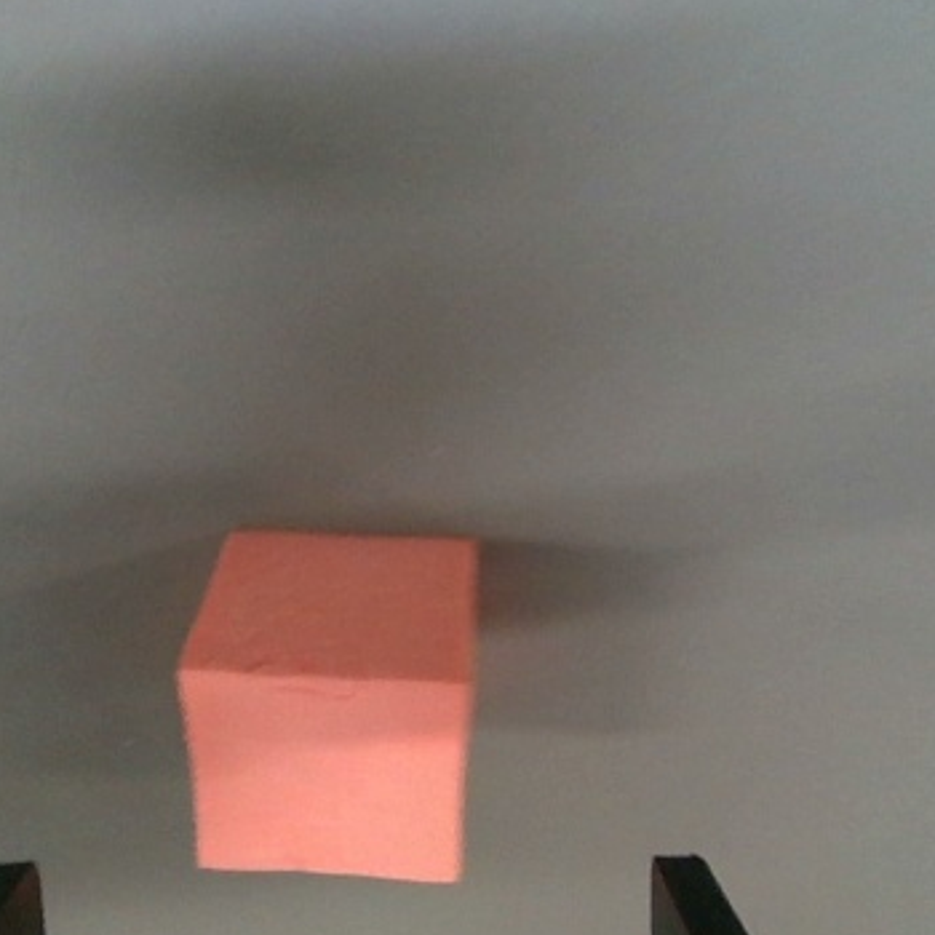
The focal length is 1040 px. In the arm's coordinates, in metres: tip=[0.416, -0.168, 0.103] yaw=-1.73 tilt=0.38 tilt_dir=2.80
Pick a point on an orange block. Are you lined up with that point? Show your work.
Orange block: at (332, 647)
Where the gripper would land: (391, 604)
Offset right in the picture ≈ -0.012 m
Offset up in the picture ≈ -0.004 m
Picture right, in the arm's axes = (cos(yaw), sin(yaw)) = (cos(-1.73), sin(-1.73)) = (-0.159, -0.987)
Picture up, in the arm's axes = (-sin(yaw), cos(yaw)) = (0.987, -0.159)
Move = offset right × picture right + offset up × picture up = -0.012 × (-0.159, -0.987) + (-0.004) × (0.987, -0.159) = (-0.002, 0.012) m
New position = tip + move = (0.416, -0.168) + (-0.002, 0.012) = (0.414, -0.156) m
Length of the move = √((-0.002)² + 0.012²) = 0.012 m
Lined up (within 0.02 m)? 0.012 < 0.02, so yes
